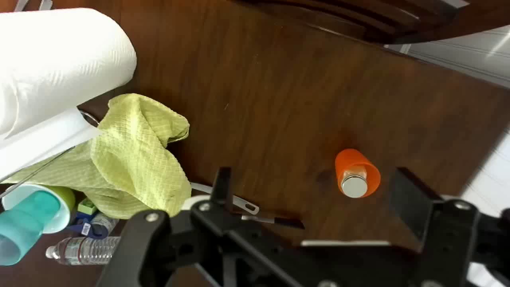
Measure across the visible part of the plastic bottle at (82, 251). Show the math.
True size ~ 6.3 cm
Opposite edges: (82, 237), (83, 264)
Size in the image = sqrt((83 - 82)**2 + (264 - 237)**2) = 27 px
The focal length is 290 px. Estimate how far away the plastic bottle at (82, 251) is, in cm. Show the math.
Distance from the camera = focal length * true size / size in the image = 290 * 6.3 / 27 = 67.7 cm
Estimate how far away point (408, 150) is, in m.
0.617
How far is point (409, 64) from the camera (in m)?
0.543
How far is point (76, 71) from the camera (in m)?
0.383
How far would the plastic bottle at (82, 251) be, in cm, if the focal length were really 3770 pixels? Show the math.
Distance from the camera = focal length * true size / size in the image = 3770 * 6.3 / 27 = 879.7 cm
